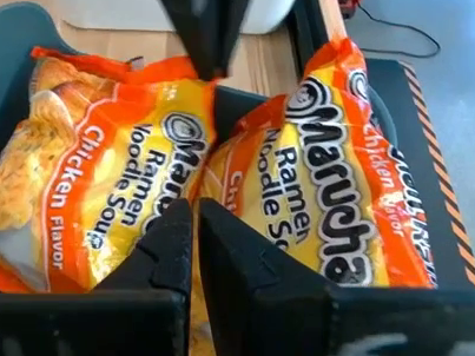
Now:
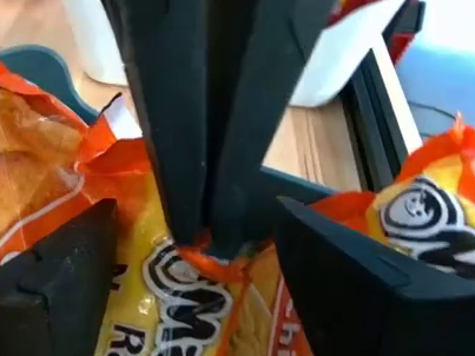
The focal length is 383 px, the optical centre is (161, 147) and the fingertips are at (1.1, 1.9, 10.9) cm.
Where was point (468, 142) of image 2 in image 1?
[343, 49]
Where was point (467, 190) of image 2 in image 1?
[337, 81]
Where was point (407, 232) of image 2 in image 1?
[296, 113]
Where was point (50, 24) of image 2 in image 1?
out of view
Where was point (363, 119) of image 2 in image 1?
[302, 41]
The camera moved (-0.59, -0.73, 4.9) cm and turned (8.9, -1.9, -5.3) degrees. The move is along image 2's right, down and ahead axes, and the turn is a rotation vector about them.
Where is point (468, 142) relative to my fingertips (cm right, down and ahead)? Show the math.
Same point in image 1: (343, 49)
Lens distortion: small
Without the rotation = (343, 49) rotated by (-8.9, 1.9, 5.3) degrees = (360, 127)
Shift in x = 360 - 468 = -108 px
Pixels from centre = 360 - 161 = 199 px
Depth = (focal length * move right - pixels from centre * move ahead) / shift = (383 * (-0.59) - 199 * 4.9) / (-108) = (-225.97 - 975.1) / (-108) = -1201.07 / (-108) = 11.1 cm
Right of the camera = (x - centre x) * depth / focal length = (468 - 161) * 11.1 / 383 = 8.9 cm
Down from the camera = (y - centre y) * depth / focal length = (142 - 147) * 11.1 / 383 = -0.1 cm
From the fingertips = (right, down, depth) - fingertips = (8.9, -0.1, 11.1) - (1.1, 1.9, 10.9) = (7.8, -2.0, 0.2) cm
If I closed now, would that point be between the fingertips? no
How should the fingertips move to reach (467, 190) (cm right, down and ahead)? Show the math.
Same point in image 1: (337, 81)
Lens distortion: small
Without the rotation = (337, 81) rotated by (-8.9, 1.9, 5.3) degrees = (353, 158)
Shift in x = 353 - 467 = -114 px
Pixels from centre = 353 - 161 = 192 px
Depth = (focal length * move right - pixels from centre * move ahead) / shift = (383 * (-0.59) - 192 * 4.9) / (-114) = (-225.97 - 940.8) / (-114) = -1166.77 / (-114) = 10.2 cm
Right of the camera = (x - centre x) * depth / focal length = (467 - 161) * 10.2 / 383 = 8.1 cm
Down from the camera = (y - centre y) * depth / focal length = (190 - 147) * 10.2 / 383 = 1.1 cm
From the fingertips = (right, down, depth) - fingertips = (8.1, 1.1, 10.2) - (1.1, 1.9, 10.9) = (7.0, -0.8, -0.7) cm
If I closed now, would that point be between the fingertips? no
